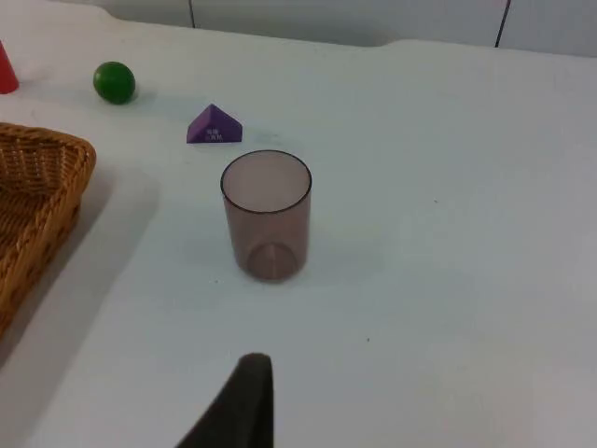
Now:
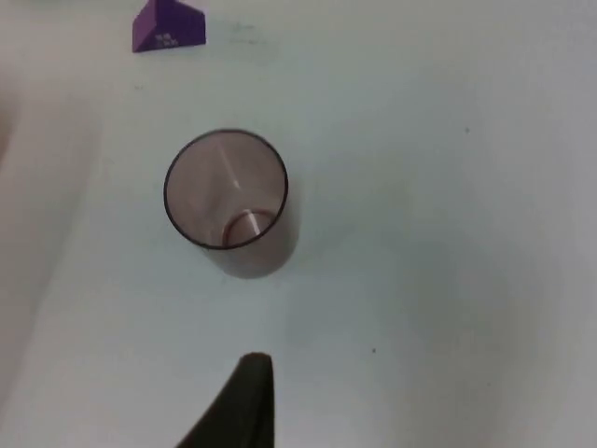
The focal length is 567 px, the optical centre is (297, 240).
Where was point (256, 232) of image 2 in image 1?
[274, 259]
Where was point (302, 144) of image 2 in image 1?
[313, 204]
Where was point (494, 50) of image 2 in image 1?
[455, 157]
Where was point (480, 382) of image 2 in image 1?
[460, 370]
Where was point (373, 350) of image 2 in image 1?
[370, 344]
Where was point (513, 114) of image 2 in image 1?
[471, 194]
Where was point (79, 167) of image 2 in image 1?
[135, 211]
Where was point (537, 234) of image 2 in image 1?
[497, 269]
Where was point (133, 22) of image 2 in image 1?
[189, 127]
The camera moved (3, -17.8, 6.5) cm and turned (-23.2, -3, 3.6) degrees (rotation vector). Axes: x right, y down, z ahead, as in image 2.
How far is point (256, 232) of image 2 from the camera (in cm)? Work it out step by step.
Same point in image 1: (274, 259)
Lens distortion: small
Corrected for the turn = (274, 259) rotated by (23.2, 3, -3.6) degrees = (297, 20)
Disparity in y = 20 − 232 = -212 px
Pixels from centre = 20 − 240 = -220 px
Depth = (focal length × move down − pixels from centre × move ahead) / disparity = (567 × (-17.8) − (-220) × 6.5) / (-212) = (-10092.6 − (-1430)) / (-212) = -8662.6 / (-212) = 40.9 cm
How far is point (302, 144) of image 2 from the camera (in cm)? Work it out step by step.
Same point in image 1: (313, 204)
Lens distortion: small
Corrected for the turn = (313, 204) rotated by (23.2, 3, -3.6) degrees = (336, -49)
Disparity in y = -49 − 144 = -193 px
Pixels from centre = -49 − 240 = -289 px
Depth = (focal length × move down − pixels from centre × move ahead) / disparity = (567 × (-17.8) − (-289) × 6.5) / (-193) = (-10092.6 − (-1878.5)) / (-193) = -8214.1 / (-193) = 42.6 cm
